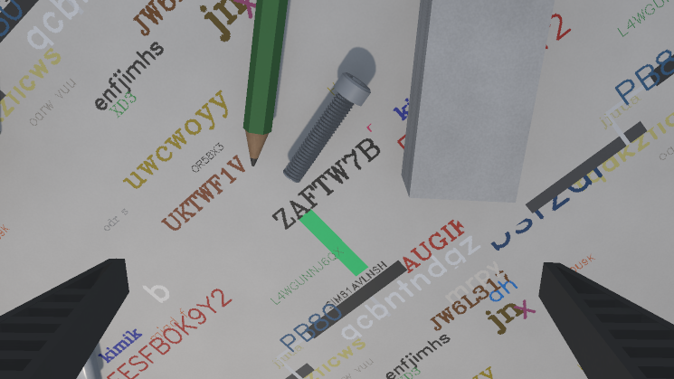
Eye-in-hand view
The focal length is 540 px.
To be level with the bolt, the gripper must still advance 81 mm.
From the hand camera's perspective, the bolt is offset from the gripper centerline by 14 mm up.
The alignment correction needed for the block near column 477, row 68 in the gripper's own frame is 47 mm right and 36 mm up.
